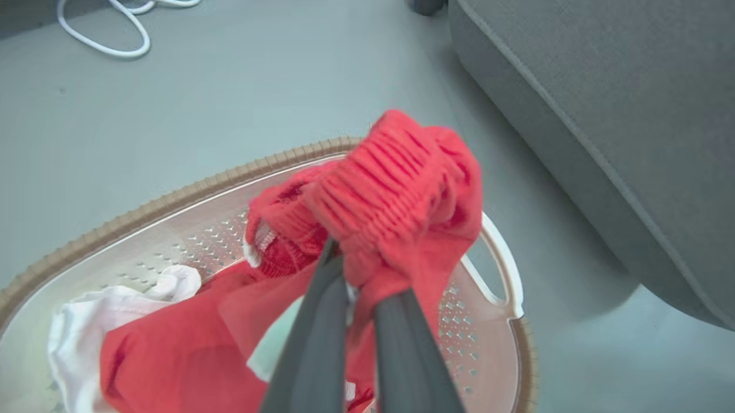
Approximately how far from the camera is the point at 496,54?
368 millimetres

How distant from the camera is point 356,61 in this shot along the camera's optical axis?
443mm

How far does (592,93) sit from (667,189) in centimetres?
11.9

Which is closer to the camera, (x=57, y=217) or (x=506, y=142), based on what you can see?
(x=57, y=217)

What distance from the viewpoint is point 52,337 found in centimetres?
16.4

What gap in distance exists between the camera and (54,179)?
0.978 feet

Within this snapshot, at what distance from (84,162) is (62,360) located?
24.5 centimetres

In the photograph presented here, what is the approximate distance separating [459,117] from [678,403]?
20.61 inches

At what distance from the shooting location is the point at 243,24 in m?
0.42

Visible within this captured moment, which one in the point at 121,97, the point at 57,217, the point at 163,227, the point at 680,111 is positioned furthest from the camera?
the point at 121,97

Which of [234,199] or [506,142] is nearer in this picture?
[234,199]

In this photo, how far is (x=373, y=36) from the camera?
468 mm

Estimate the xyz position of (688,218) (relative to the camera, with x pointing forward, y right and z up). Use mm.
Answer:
(265, 313, -12)

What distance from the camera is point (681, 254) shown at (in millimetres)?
284

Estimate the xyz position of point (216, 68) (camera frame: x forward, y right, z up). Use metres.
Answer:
(0.384, -0.207, 0.189)

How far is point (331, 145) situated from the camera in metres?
0.22

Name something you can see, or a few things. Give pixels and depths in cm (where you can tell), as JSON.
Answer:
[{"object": "soft bright red fabric garment", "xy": [402, 190]}, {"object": "cream-white perforated plastic laundry basket", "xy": [185, 232], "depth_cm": 22.1}]

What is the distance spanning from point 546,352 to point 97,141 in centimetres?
60.4
